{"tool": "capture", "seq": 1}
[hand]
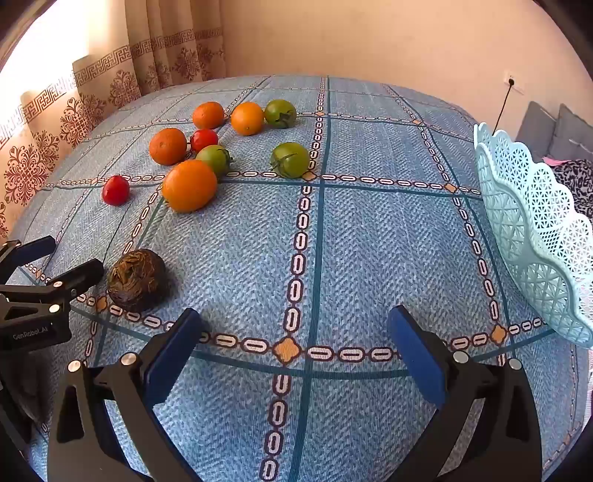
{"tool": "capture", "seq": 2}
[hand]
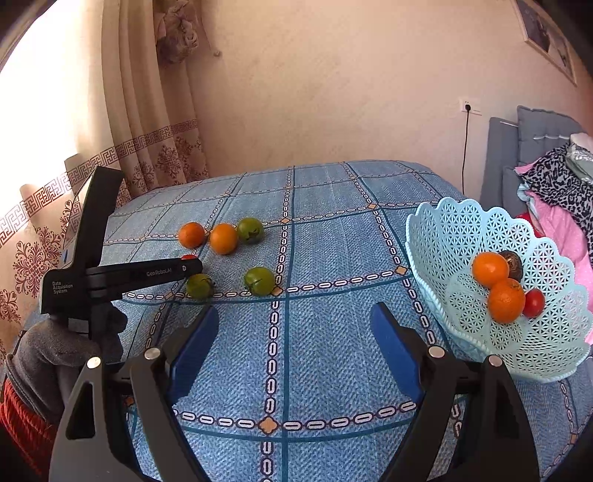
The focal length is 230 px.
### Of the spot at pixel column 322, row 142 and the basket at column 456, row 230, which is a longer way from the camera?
The spot at pixel column 322, row 142, I'd say.

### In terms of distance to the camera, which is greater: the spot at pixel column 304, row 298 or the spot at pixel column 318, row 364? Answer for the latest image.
Looks like the spot at pixel column 304, row 298.

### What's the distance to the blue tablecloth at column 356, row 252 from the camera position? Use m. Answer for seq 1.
0.131 m from the camera.

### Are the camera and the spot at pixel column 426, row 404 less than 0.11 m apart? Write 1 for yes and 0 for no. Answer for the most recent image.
1

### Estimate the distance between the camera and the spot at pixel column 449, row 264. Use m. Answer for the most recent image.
0.191 m.

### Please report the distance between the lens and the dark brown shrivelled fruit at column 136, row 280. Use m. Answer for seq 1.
About 0.101 m from the camera.

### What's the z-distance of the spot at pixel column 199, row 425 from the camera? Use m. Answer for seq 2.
Maybe 0.115 m.

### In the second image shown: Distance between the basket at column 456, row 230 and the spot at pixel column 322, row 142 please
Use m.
My estimate is 1.001 m.

